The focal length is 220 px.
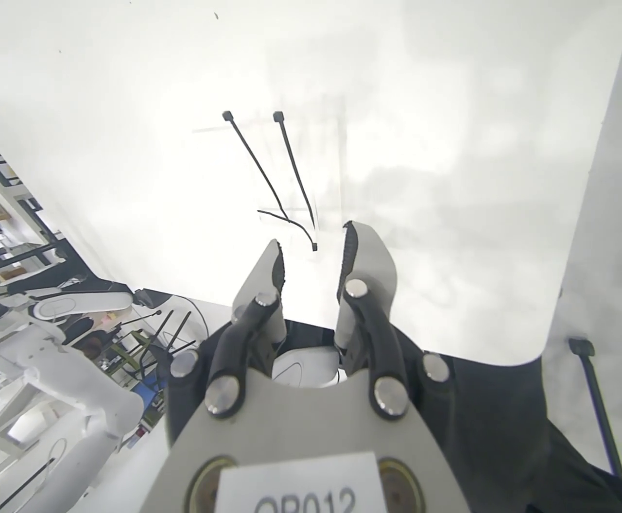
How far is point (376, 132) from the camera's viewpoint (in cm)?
13.7

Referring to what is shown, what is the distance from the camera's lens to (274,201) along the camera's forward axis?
0.666 ft

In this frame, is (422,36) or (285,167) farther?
(285,167)

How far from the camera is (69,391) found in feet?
1.69

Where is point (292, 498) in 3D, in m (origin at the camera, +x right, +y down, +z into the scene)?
(-0.006, 0.050, 0.042)

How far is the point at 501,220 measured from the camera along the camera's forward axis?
0.420 feet

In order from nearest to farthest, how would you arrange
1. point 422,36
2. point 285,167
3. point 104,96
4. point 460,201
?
1. point 422,36
2. point 460,201
3. point 285,167
4. point 104,96

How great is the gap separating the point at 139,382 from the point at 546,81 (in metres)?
3.15

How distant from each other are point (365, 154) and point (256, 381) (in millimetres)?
139

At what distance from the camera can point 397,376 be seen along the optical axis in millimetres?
61

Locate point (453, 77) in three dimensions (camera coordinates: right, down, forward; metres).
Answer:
(0.067, -0.084, 0.111)

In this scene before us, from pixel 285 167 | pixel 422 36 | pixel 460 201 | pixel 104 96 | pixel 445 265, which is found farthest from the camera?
pixel 104 96

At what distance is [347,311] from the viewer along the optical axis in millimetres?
82

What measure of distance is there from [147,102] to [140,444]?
600 mm

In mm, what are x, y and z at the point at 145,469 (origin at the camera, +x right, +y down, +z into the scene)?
(-315, 408, 384)

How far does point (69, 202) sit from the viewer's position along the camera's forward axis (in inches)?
17.46

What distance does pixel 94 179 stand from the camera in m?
0.35

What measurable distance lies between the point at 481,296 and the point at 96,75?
42.3cm

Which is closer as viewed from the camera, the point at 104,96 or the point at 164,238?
the point at 104,96

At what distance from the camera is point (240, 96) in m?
0.17

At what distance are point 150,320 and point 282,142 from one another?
3.21m

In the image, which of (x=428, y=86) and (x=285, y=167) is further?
(x=285, y=167)

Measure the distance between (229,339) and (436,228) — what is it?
0.454ft
